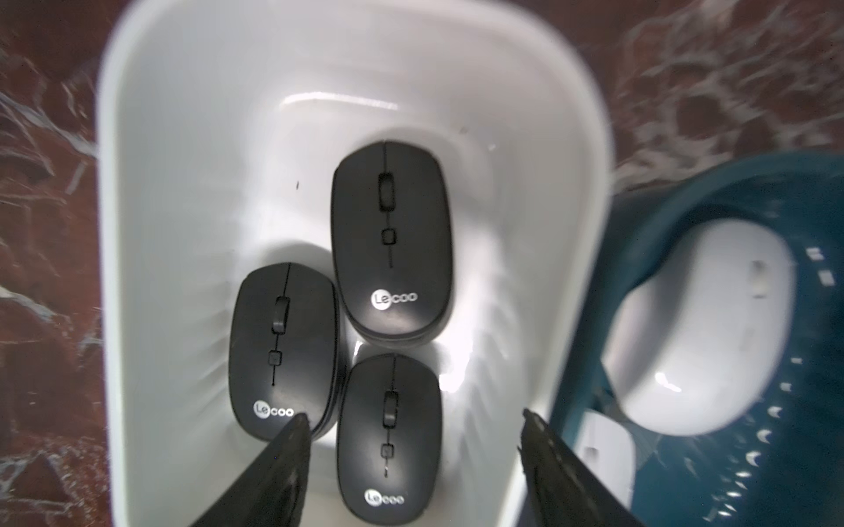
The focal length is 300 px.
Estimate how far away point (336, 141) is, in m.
0.148
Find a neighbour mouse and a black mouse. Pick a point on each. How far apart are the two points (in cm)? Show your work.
Neighbour mouse: at (285, 361), depth ≈ 14.6 cm
Black mouse: at (391, 222), depth ≈ 13.4 cm
Gap in the image plane ≈ 8.2 cm
Depth gap = 14.6 - 13.4 = 1.2 cm
Straight-line distance = sqrt(gap in the image plane^2 + depth gap^2) = sqrt(8.2^2 + 1.2^2) = 8.3 cm
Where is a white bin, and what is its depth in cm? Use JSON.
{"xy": [244, 92], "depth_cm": 13.0}
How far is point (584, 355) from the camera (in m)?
0.103
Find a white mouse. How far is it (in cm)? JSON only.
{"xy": [701, 324], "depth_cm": 13.6}
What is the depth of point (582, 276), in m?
0.102
